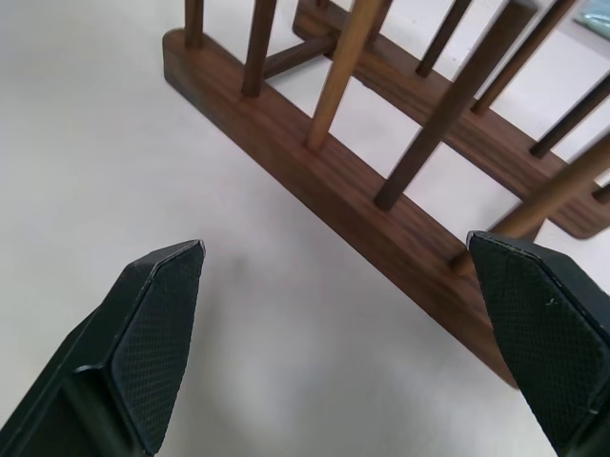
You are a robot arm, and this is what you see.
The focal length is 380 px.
What's the distance to the surface at (358, 383) from the camera position in cm? A rough figure will do. Format: JSON

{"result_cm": 12}

At what distance from the camera does the surface at (173, 297) appear in cm? A rough figure will do. Format: JSON

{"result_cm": 8}

Who is nearer to the camera, the surface at (281, 431) or the surface at (319, 51)? Format: JSON

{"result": "surface at (281, 431)"}

What's the z-distance of the surface at (487, 155) from the camera in cm? A rough figure will do. Format: JSON

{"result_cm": 20}

I need to know: is the surface at (538, 180) nearer the camera than the surface at (421, 401) is? Format: JSON

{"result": false}

Tell me the distance between the surface at (173, 297) and the surface at (487, 155). (Unit: cm) A rough figure will do. Format: JSON

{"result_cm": 18}

Estimate the true distance between the surface at (421, 401) and the surface at (538, 180). (Unit: cm) A rough figure will do. Format: JSON

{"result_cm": 14}

